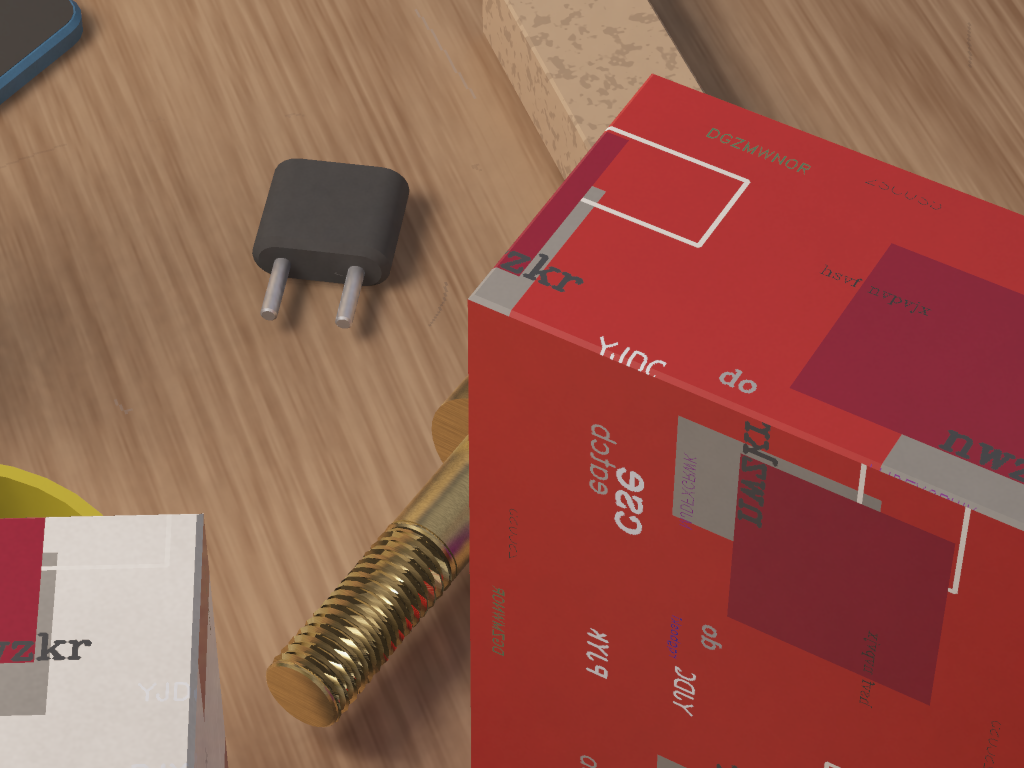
Query: I need to know which is nearer the camera, the point at (337,317) or the point at (816,767).
Result: point at (816,767)
Query: Distance of the charger @ (329,229) from the lens? Measure in cm. Roughly is fine.
Result: 85
Query: How far back from the lens is the point at (56,578)? Measure in cm. Roughly is fine.
Result: 40
Query: Give me the range from the camera to the point at (655,31). Measure in cm. Roughly is fine.
Result: 88
Query: What's the camera depth reading for the point at (787,263)? Measure in cm. Roughly is fine.
Result: 55
Query: Where along the depth axis is the point at (47,356), counting from the camera? Measure in cm. Roughly is fine.
Result: 84
Query: How far is the point at (941,566) from me, looking through this camera? Measure in cm. Roughly is fine.
Result: 53
Query: How much distance lies between the point at (47,356) and the charger @ (329,229), point to point? Measure in cm. Roughly is fine.
Result: 8
